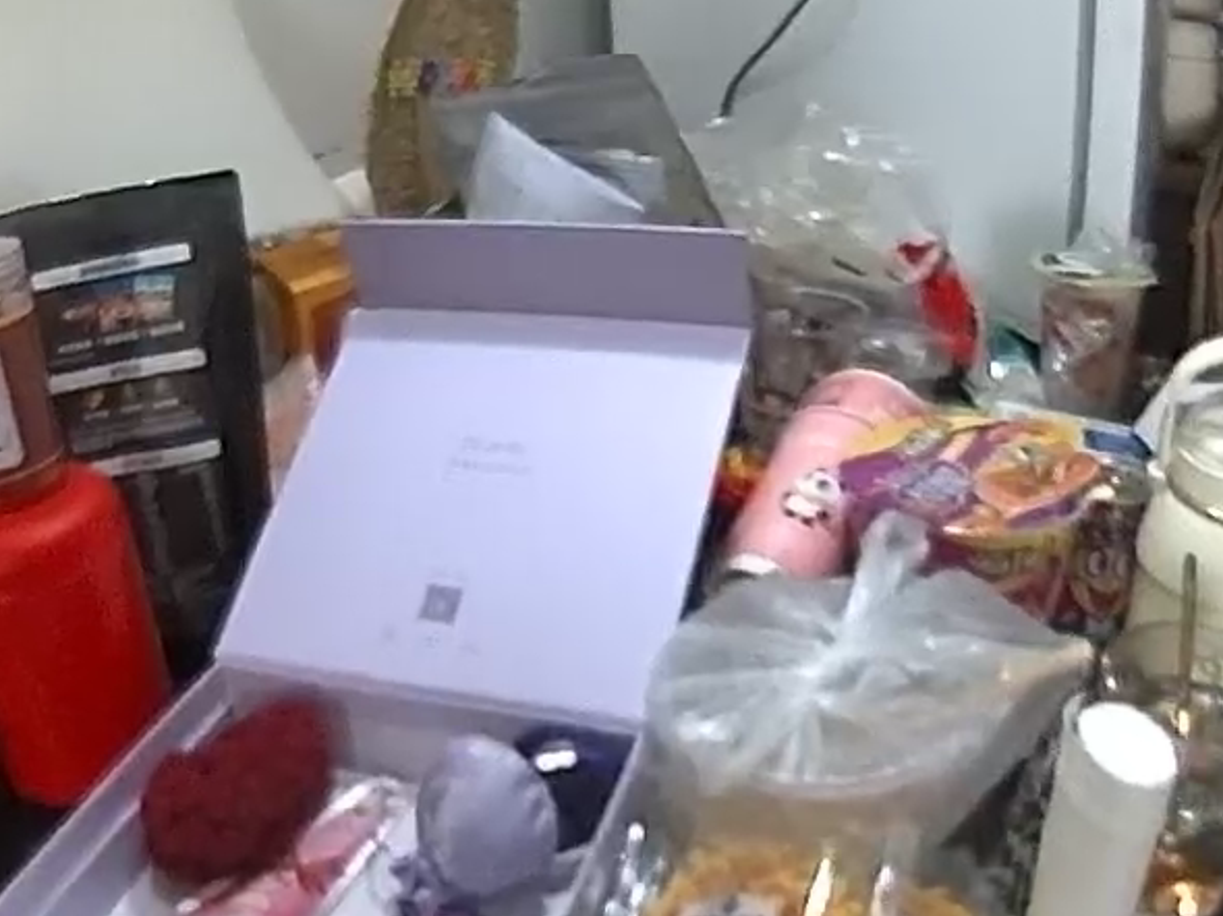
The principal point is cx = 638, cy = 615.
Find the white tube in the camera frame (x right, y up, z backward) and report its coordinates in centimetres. (16.8, -7.8, -42.1)
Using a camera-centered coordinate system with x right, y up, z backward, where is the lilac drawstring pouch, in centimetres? (-5.3, -7.8, -50.8)
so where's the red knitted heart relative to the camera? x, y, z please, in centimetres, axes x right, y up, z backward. (-16.3, -6.1, -52.9)
